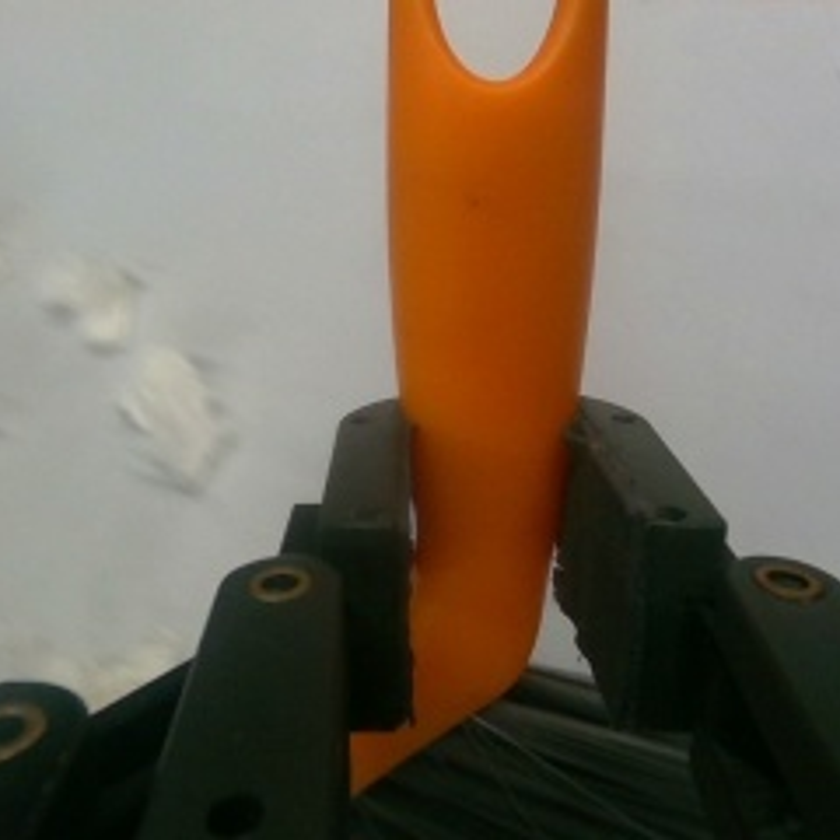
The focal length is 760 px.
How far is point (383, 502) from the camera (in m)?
0.080
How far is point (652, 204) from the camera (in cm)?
24.0
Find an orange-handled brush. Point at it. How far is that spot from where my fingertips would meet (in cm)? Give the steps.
Where the fingertips would meet: pixel (479, 463), depth ≈ 11.2 cm
Orange-handled brush: pixel (495, 141), depth ≈ 8.1 cm
Forward = object depth - fingertip depth = 8.1 - 11.2 = -3.1 cm
Right of the fingertips ≈ -0.1 cm
Down from the fingertips ≈ -3.6 cm
Straight-line distance = √(forward² + right² + down²) = √((-3.1)² + (-0.1)² + (-3.6)²) = 4.8 cm
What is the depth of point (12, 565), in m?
0.248
